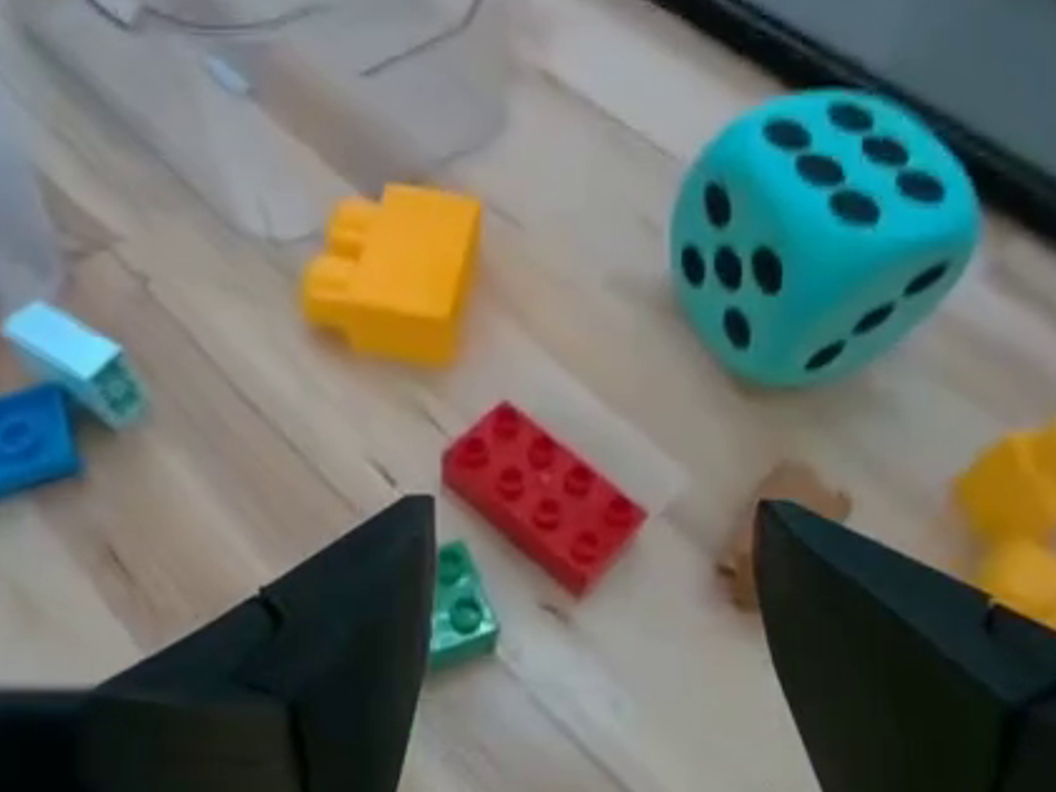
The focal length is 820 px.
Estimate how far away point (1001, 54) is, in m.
2.10
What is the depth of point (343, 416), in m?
0.30
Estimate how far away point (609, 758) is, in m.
0.24
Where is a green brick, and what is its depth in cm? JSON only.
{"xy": [461, 609], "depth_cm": 24.8}
